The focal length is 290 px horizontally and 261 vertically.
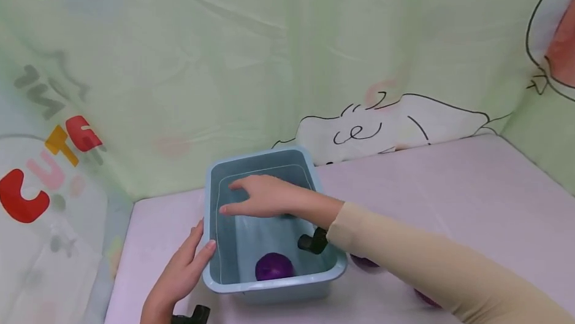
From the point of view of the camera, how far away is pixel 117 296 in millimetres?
610

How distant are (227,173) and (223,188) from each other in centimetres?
3.7

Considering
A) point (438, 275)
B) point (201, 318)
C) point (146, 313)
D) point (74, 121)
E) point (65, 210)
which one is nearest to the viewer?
point (438, 275)

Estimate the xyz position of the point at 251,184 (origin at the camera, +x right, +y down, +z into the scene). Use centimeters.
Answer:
(-5.7, 4.0, 46.5)

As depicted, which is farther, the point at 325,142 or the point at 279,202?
the point at 325,142

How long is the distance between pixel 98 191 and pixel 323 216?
543 millimetres

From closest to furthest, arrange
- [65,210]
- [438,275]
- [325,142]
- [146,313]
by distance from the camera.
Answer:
[438,275] < [146,313] < [65,210] < [325,142]

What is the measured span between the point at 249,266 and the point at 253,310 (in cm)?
9.4

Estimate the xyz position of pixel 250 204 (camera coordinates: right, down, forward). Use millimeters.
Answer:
(-56, 72, 447)

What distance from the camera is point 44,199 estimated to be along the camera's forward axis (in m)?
0.478

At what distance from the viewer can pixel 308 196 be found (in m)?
0.436

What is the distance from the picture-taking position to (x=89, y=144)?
62.7 centimetres

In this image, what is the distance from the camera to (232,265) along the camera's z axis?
0.611 metres

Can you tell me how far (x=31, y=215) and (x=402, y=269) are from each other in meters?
0.590

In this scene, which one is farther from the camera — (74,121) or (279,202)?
(74,121)

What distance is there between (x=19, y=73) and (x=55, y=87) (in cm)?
6.2

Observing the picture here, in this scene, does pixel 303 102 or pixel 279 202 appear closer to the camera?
pixel 279 202

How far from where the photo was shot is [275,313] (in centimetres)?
57.4

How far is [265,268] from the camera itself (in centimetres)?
56.9

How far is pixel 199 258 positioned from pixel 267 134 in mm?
361

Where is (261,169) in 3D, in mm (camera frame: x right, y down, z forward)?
(-61, 20, 677)

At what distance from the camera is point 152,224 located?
2.434 ft

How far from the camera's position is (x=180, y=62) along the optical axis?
508 mm
